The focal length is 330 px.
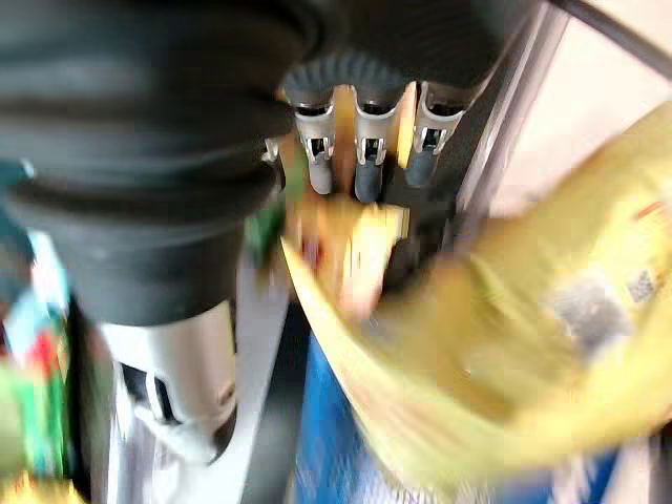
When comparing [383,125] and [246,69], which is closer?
[246,69]

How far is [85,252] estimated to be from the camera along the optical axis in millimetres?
51

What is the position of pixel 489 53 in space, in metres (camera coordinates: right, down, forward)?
(0.042, -0.053, 0.082)

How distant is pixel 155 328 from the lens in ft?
0.20

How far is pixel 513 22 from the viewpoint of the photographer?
0.08 m

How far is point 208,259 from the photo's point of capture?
58 millimetres

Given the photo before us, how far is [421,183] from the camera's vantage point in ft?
0.59

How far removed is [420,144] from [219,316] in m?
0.12

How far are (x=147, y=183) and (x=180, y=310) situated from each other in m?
0.02

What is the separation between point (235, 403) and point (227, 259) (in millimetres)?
42

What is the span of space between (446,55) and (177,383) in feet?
0.31

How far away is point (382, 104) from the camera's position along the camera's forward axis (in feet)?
0.44

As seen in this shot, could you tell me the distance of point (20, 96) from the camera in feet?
0.13

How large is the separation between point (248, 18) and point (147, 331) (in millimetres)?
53

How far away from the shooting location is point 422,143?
0.15 meters

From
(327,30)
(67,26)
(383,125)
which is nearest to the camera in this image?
(67,26)

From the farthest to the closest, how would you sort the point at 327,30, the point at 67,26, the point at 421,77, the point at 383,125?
the point at 383,125
the point at 421,77
the point at 327,30
the point at 67,26

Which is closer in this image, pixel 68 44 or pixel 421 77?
pixel 68 44

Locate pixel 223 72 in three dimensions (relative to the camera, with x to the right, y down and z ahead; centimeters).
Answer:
(-1.3, -2.7, 4.5)

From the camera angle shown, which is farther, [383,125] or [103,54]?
[383,125]

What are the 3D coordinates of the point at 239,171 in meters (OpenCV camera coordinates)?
(-0.014, -0.017, 0.057)

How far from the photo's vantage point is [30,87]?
40 millimetres
